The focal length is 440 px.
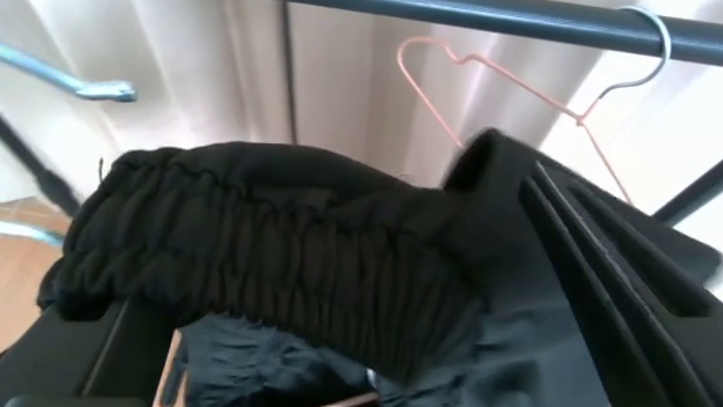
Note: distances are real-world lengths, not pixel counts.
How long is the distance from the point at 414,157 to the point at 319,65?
0.28m

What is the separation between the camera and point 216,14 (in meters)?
0.68

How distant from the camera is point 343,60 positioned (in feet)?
2.37

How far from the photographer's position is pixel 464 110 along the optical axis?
845 millimetres

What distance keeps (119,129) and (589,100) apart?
0.93 metres

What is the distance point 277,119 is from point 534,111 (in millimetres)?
456

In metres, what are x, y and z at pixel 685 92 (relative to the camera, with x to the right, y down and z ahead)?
(0.446, -0.153, 0.621)

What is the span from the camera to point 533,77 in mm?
704

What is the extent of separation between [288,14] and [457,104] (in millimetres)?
361

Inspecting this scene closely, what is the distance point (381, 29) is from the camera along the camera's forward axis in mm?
690

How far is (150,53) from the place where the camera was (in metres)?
0.70

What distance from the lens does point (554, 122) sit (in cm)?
74.6

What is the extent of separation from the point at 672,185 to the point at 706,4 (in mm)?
319

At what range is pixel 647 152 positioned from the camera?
72.5cm

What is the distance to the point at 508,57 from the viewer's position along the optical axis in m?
0.70

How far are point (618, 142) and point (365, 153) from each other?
1.526ft

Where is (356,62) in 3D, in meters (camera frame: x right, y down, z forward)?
(-0.011, -0.241, 0.740)

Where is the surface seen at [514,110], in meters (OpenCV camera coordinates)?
(0.266, -0.164, 0.778)
